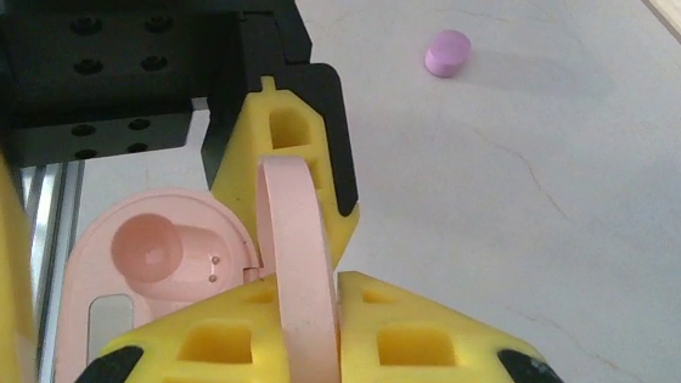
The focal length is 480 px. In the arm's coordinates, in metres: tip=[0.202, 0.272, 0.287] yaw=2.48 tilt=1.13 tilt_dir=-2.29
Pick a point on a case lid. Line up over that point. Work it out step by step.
Case lid: pixel (296, 234)
Spot straight below the gripper: (318, 294)
Gap right in the picture ≈ -0.006 m
Gap up in the picture ≈ 0.001 m
Picture right, in the arm's axes = (cos(yaw), sin(yaw)) = (cos(2.48), sin(2.48)) = (-0.789, 0.614)
Picture up, in the arm's axes = (-sin(yaw), cos(yaw)) = (-0.614, -0.789)
Move = gap right · picture right + gap up · picture up = -0.006 · (-0.789, 0.614) + 0.001 · (-0.614, -0.789) = (0.004, -0.004) m
Goal = tip + move = (0.202, 0.272) + (0.004, -0.004) = (0.206, 0.268) m
Distance to move = √(0.004² + (-0.004)²) = 0.006 m
Lined up before the move (within 0.02 m)? 0.006 < 0.02, so yes
